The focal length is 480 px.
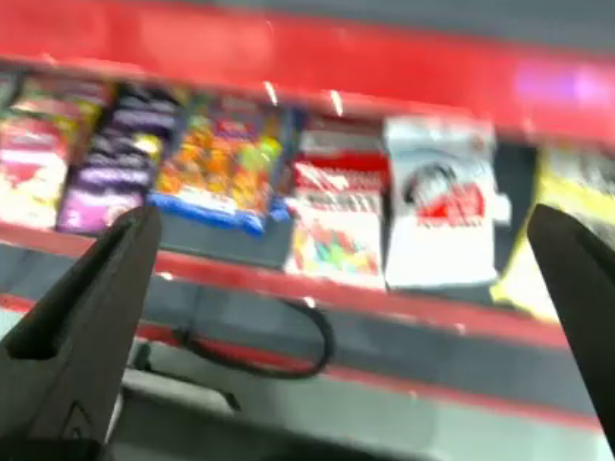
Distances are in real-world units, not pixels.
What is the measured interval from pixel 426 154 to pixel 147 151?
37.8 cm

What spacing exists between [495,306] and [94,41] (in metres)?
0.512

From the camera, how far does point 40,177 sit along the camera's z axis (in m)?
0.659

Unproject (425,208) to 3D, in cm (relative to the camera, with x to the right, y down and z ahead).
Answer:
(14.4, -2.6, 59.5)

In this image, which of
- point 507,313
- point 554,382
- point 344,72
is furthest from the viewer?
point 554,382

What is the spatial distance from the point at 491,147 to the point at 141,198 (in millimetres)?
459

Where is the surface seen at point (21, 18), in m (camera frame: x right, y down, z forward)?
(-0.151, -0.112, 0.254)

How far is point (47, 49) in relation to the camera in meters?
0.263

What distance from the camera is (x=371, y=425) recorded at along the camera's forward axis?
3.167 feet

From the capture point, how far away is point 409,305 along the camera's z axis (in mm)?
603

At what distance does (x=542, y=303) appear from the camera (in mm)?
563

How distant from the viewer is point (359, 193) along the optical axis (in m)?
0.600

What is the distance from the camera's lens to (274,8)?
23.2cm

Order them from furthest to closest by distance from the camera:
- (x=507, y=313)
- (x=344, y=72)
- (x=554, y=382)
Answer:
1. (x=554, y=382)
2. (x=507, y=313)
3. (x=344, y=72)

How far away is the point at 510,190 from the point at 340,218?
232mm

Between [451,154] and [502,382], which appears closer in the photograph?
[451,154]

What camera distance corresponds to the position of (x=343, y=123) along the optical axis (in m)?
0.678

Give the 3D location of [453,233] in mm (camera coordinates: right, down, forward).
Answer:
(177, 4, 590)

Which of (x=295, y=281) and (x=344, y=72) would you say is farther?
(x=295, y=281)

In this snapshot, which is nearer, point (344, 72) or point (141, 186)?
point (344, 72)

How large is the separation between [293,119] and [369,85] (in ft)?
1.445

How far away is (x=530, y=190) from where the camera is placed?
2.090ft

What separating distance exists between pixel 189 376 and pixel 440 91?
915mm
